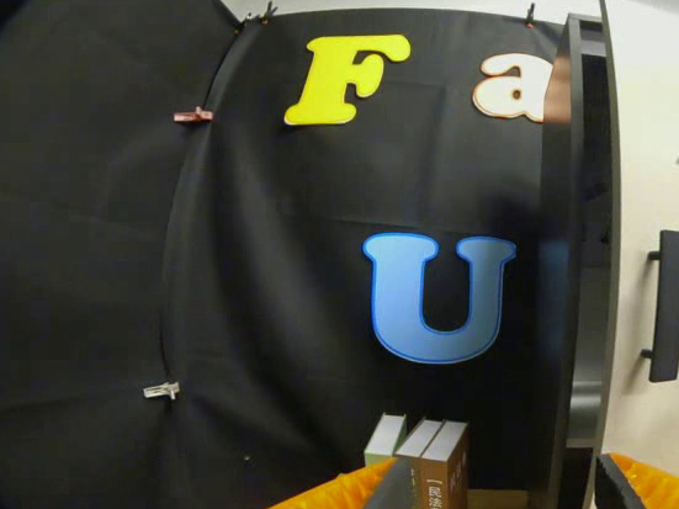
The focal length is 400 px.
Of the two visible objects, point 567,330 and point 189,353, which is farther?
point 189,353

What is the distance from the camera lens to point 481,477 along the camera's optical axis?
2.436ft

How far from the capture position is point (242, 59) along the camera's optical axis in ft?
3.198

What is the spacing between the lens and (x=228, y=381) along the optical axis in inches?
33.80

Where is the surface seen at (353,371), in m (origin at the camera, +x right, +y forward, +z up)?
(0.018, 0.856, -0.293)

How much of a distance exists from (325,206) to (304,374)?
1.390 ft

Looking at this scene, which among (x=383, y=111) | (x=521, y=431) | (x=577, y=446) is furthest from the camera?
(x=383, y=111)

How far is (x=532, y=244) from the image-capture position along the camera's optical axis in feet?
2.597

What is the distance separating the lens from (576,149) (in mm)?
382

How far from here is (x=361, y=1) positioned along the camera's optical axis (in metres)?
0.994

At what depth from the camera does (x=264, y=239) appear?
887mm

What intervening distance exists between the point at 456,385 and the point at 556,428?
45.4cm

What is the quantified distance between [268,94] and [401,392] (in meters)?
0.888

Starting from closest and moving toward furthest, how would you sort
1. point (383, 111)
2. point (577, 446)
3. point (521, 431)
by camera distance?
point (577, 446) → point (521, 431) → point (383, 111)

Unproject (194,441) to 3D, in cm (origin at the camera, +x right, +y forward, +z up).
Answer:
(-40.1, 81.8, -47.5)

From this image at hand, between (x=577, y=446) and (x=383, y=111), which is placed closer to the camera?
(x=577, y=446)

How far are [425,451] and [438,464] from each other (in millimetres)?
33

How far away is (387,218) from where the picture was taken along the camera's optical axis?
0.882 m

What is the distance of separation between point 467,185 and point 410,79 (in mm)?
358

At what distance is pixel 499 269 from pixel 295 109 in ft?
2.199

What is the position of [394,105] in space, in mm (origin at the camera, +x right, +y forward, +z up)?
(109, 910, 415)

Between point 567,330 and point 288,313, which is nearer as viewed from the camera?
point 567,330

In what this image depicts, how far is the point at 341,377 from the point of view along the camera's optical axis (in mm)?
856
